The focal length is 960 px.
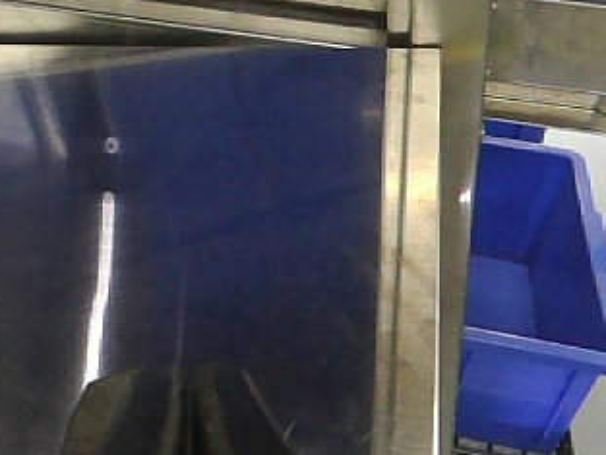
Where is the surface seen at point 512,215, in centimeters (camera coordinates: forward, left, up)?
(138.9, -28.9, 1.7)

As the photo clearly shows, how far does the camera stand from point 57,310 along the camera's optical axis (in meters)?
0.45

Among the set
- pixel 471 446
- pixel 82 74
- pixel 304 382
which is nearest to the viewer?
pixel 304 382

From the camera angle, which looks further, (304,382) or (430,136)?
(430,136)

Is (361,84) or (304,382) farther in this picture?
(361,84)

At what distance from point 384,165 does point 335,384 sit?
0.16 meters

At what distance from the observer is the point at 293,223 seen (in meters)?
0.51

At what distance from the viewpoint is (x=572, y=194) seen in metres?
1.28

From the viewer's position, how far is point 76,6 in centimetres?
66.0

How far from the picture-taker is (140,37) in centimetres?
67.1

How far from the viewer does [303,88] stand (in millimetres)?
610

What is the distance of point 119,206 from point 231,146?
8.3cm

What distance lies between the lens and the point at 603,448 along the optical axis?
4.301ft

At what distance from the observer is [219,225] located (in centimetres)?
50.5

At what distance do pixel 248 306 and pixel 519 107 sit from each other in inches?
14.46

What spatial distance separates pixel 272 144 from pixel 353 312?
0.481ft

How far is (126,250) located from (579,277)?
2.723ft

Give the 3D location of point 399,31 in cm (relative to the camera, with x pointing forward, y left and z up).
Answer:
(64.3, -6.3, 13.0)

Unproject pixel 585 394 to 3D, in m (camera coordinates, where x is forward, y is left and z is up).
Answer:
(1.073, -0.297, -0.177)

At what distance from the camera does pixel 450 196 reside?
2.240ft

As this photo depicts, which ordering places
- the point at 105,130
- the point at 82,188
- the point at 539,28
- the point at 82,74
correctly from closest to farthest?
the point at 82,188 < the point at 105,130 < the point at 82,74 < the point at 539,28

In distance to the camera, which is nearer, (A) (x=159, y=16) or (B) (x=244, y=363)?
(B) (x=244, y=363)

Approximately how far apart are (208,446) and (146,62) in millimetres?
566
